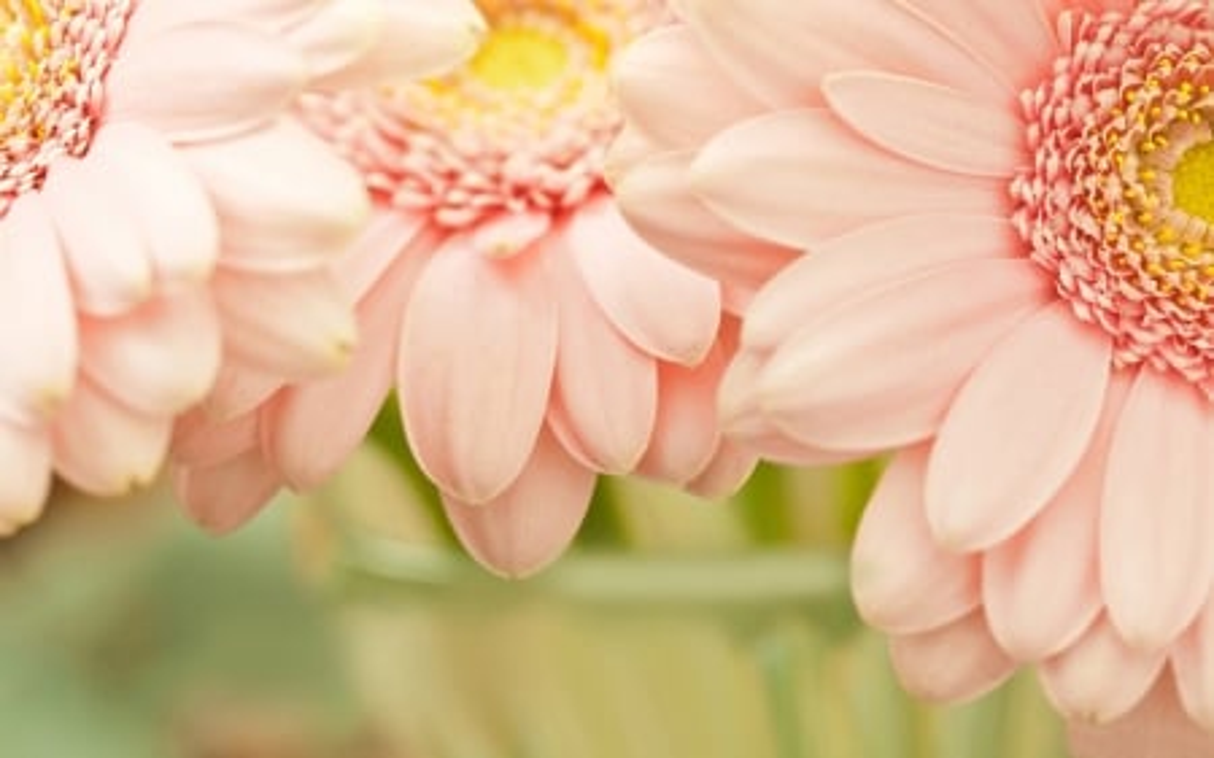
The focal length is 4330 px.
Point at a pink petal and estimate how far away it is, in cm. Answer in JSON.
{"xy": [824, 179], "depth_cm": 36.7}
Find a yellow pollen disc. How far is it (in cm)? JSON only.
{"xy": [519, 57], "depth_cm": 43.5}
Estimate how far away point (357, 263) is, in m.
0.382
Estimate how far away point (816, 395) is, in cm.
36.2
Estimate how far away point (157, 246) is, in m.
0.354
